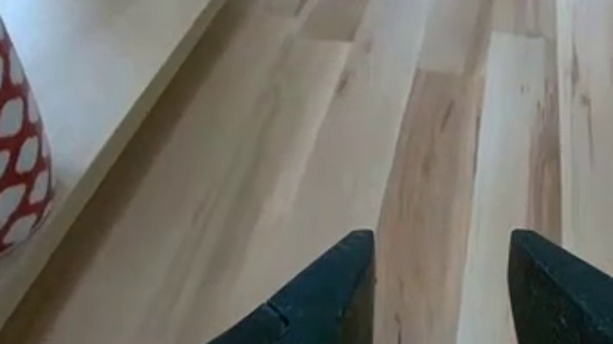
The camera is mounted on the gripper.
distance from the surface at [550, 90] to the surface at [554, 58] is roughly 1.3 inches
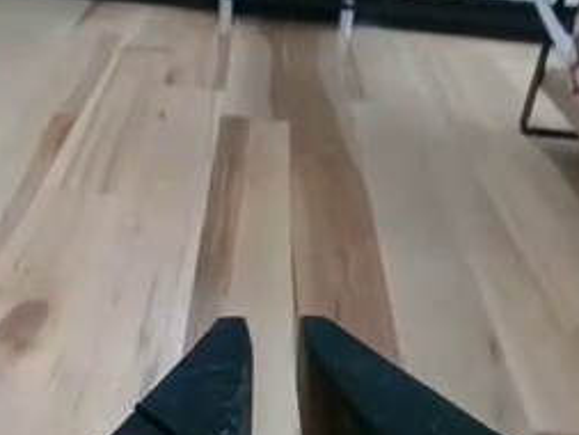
distance from the surface at [188, 90] to the surface at [181, 122] is roughly 2.2 inches
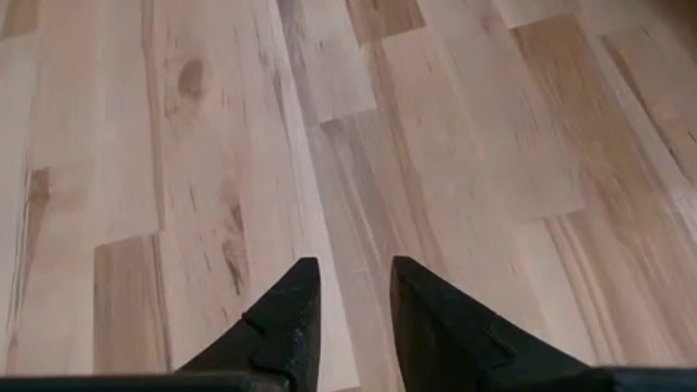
distance from the surface at [56, 53] to the surface at [303, 57] is roughly 7.3 inches
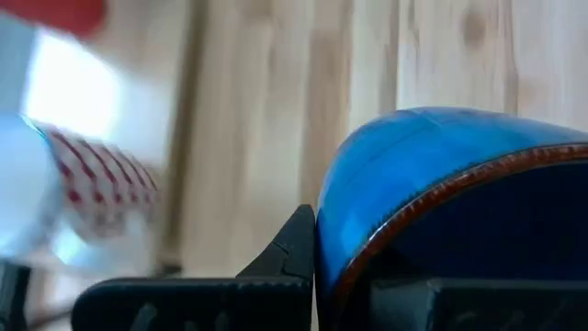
distance from the surface at [541, 145] to the surface at [79, 15] is roughly 15.4 inches
